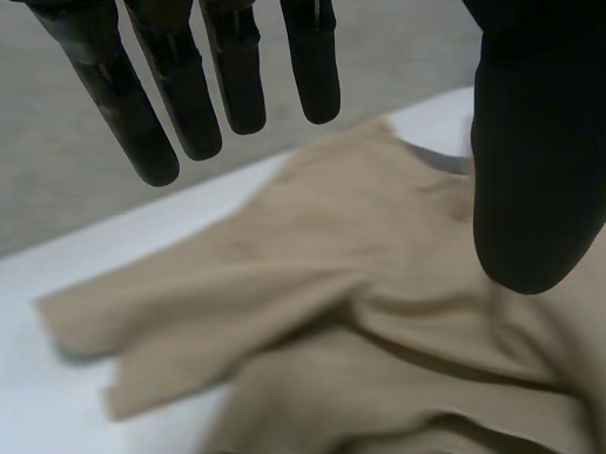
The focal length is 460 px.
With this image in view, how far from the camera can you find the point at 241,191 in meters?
0.72

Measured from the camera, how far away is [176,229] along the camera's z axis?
0.64 m

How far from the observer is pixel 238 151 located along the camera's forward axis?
0.82m

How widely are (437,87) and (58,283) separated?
81.3 centimetres

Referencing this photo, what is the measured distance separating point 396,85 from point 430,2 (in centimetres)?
17.5

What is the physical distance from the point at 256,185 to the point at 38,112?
1.074ft

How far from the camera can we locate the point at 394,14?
2.929 ft

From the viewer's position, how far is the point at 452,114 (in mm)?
887

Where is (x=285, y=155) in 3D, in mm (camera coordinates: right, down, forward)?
(-31, -130, 844)

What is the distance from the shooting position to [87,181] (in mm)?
717

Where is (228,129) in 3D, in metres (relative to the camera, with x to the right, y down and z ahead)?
(-0.128, -0.168, 0.801)

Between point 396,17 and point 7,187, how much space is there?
73.8cm

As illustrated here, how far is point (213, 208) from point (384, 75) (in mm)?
466

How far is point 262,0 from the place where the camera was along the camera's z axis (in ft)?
2.53

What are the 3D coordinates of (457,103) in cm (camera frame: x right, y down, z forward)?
(31.2, -24.9, 92.7)

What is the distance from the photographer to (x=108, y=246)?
63.5 centimetres

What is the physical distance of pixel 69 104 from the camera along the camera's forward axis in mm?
681

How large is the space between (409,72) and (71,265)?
722mm
